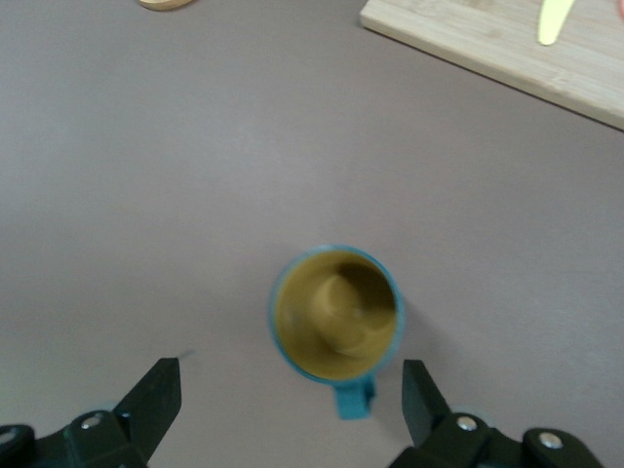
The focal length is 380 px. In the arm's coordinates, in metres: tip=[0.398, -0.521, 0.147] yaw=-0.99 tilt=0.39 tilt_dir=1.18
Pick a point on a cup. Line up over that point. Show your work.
Cup: pixel (336, 309)
Spot straight below the gripper: (346, 355)
Error right in the image ≈ -0.006 m
Error up in the image ≈ 0.038 m
Image right, in the arm's axes = (cos(yaw), sin(yaw)) = (cos(-0.99), sin(-0.99)) = (0.549, -0.836)
Image up, in the arm's axes = (-sin(yaw), cos(yaw)) = (0.836, 0.549)
Move = error right × image right + error up × image up = -0.006 × (0.549, -0.836) + 0.038 × (0.836, 0.549) = (0.028, 0.026) m
Target = tip + move = (0.398, -0.521) + (0.028, 0.026) = (0.426, -0.495) m
Distance to move = √(0.028² + 0.026²) = 0.038 m
Lined up already (within 0.02 m)? 0.038 ≥ 0.02, so no
